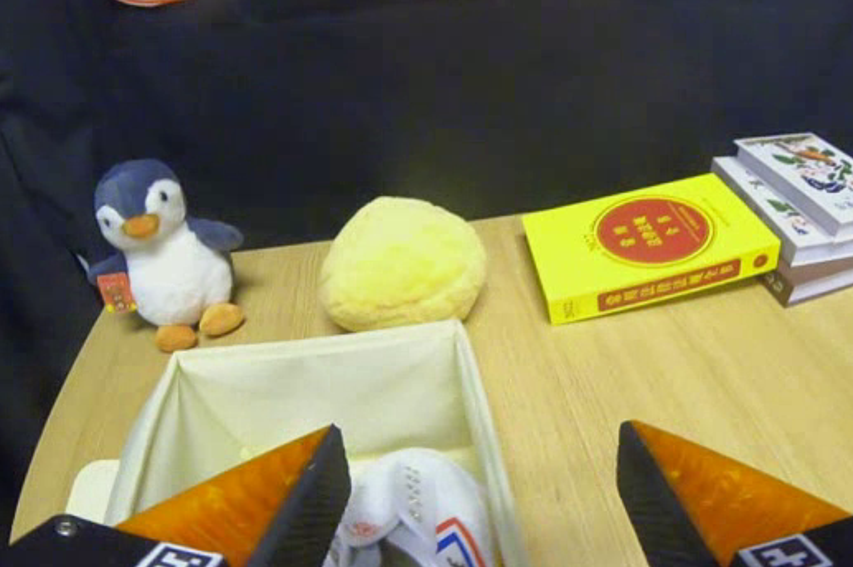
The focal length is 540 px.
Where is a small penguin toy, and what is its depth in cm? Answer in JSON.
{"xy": [172, 246], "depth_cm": 51.7}
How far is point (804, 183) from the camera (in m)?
0.587
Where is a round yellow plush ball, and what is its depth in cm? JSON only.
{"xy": [400, 279], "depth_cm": 48.6}
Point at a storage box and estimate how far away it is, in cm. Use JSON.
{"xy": [385, 386], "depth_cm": 33.2}
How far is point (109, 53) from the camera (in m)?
0.646
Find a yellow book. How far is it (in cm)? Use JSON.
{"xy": [640, 246], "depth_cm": 56.6}
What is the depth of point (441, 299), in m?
0.502
